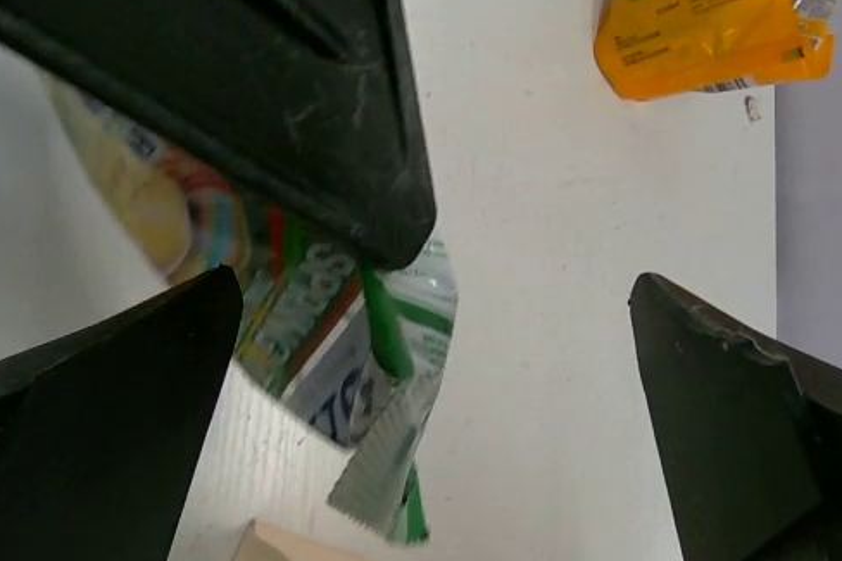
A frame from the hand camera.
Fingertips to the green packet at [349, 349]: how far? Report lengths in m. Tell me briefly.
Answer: Measured from the fingertips, the green packet at [349, 349] is 0.025 m away.
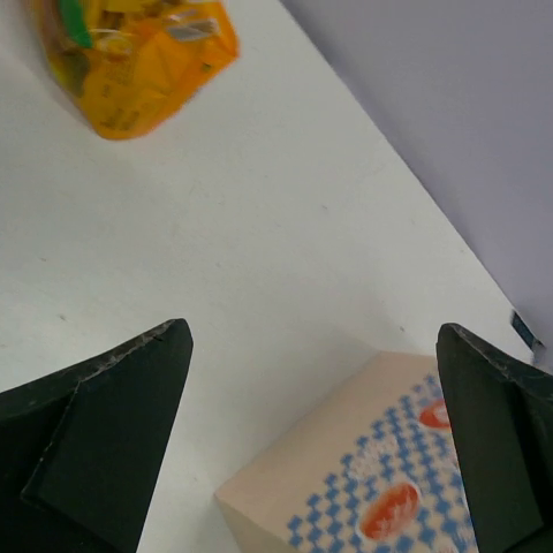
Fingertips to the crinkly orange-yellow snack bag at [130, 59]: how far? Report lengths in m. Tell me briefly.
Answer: Measured from the fingertips, the crinkly orange-yellow snack bag at [130, 59] is 0.279 m away.
